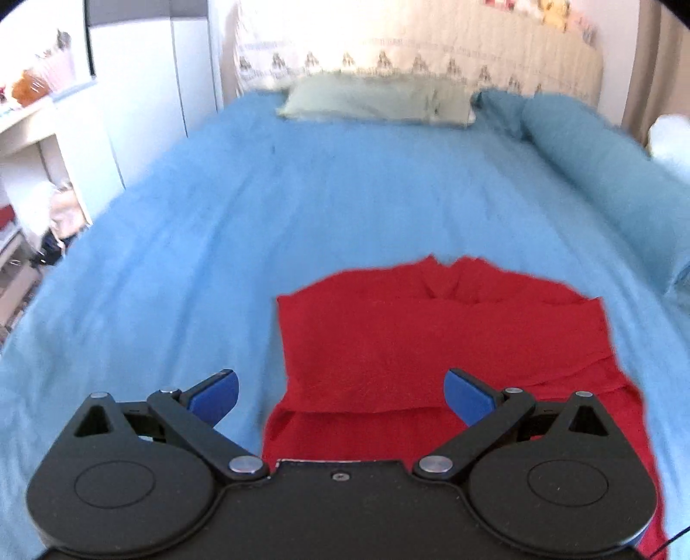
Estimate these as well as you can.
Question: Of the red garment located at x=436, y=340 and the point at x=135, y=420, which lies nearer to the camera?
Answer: the point at x=135, y=420

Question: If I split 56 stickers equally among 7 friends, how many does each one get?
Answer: Each friend gets 8 stickers.

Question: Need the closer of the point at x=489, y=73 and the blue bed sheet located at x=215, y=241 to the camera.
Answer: the blue bed sheet located at x=215, y=241

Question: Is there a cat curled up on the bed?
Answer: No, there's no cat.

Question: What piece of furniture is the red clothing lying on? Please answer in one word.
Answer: Bed

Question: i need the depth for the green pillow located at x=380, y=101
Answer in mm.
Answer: 908mm

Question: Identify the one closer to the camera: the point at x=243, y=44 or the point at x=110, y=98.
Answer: the point at x=110, y=98

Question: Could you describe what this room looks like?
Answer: It's a bedroom with a large bed covered in a blue sheet, with pillows and a cream patterned headboard at the far end. A red piece of clothing is spread out near the front, just beyond a dark gripper with blue pads. White furniture stands to the left and a curtain hangs on the right.

